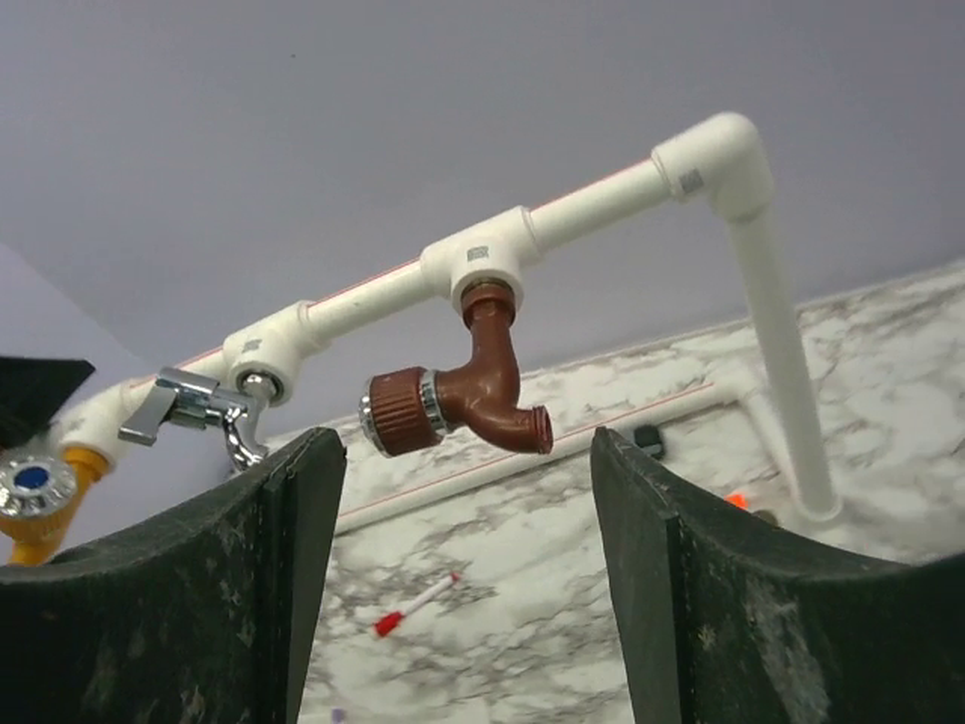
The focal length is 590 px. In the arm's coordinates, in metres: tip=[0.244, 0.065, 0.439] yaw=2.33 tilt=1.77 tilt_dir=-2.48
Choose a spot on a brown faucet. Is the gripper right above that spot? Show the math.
Brown faucet: at (413, 406)
Where the gripper would land: below the picture
Gap right in the picture ≈ -0.048 m
Gap up in the picture ≈ 0.080 m
Picture right, in the arm's axes = (cos(yaw), sin(yaw)) = (cos(2.33), sin(2.33)) = (-0.688, 0.725)
Picture up, in the arm's axes = (-sin(yaw), cos(yaw)) = (-0.725, -0.688)
Move = gap right × picture right + gap up × picture up = -0.048 × (-0.688, 0.725) + 0.080 × (-0.725, -0.688) = (-0.025, -0.090) m
Goal = tip + move = (0.244, 0.065) + (-0.025, -0.090) = (0.219, -0.025) m
Distance to move = √((-0.025)² + (-0.090)²) = 0.093 m
Lined up (within 0.02 m)? 0.093 ≥ 0.02, so no
